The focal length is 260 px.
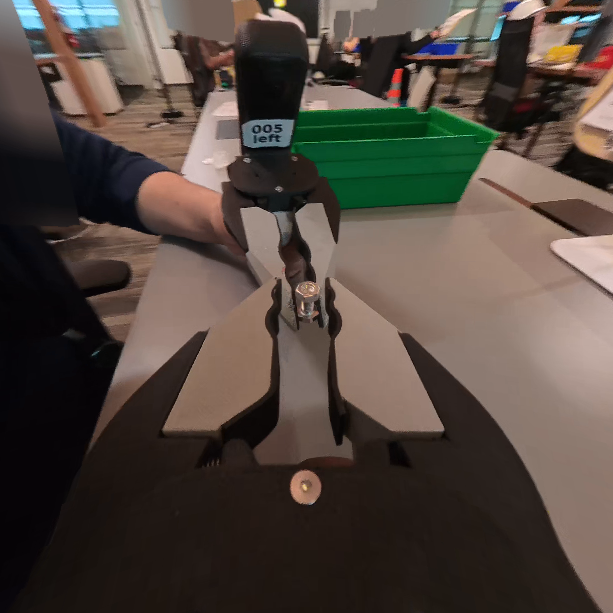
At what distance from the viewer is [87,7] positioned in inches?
173.47

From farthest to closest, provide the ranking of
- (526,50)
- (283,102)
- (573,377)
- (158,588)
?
(526,50)
(573,377)
(283,102)
(158,588)

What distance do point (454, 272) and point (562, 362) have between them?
13.4cm

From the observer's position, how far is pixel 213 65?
2325 mm

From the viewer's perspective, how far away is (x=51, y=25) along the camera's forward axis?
3112 millimetres

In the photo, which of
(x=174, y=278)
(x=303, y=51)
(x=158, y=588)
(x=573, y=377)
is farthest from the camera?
(x=174, y=278)

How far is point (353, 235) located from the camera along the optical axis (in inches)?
15.05

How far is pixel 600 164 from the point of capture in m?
1.628

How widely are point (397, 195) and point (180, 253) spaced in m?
0.341

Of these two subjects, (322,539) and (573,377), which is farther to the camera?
(573,377)

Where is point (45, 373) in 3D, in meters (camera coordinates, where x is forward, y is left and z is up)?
(0.228, 0.227, -0.058)

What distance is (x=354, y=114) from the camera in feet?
1.667

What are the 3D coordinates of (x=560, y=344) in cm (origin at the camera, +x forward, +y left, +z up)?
(24.6, -23.4, -3.5)

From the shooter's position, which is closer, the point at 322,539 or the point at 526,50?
the point at 322,539

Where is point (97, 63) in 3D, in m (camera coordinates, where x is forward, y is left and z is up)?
(3.959, 3.167, 3.684)

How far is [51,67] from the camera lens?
193.8 cm

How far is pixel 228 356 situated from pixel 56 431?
9.84 inches

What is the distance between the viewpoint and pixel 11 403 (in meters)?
0.199

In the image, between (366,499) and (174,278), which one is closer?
(366,499)

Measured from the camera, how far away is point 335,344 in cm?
9.2

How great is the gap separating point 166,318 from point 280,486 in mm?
263

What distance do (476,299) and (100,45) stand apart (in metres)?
7.375
